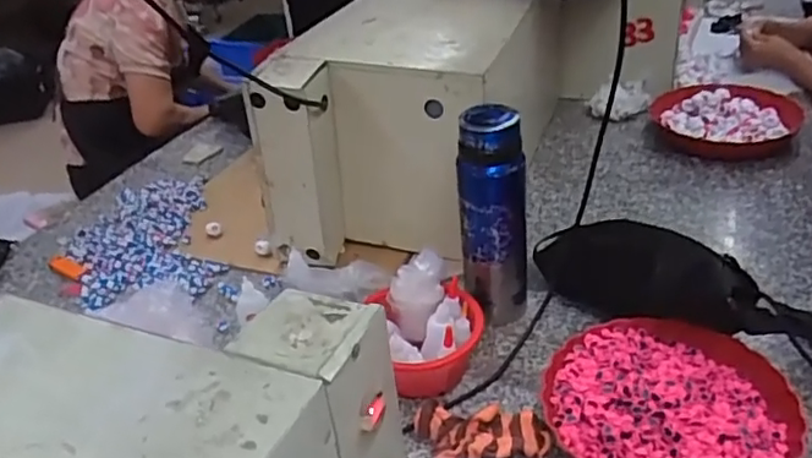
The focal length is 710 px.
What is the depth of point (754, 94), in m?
1.24
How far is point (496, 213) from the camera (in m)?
0.83
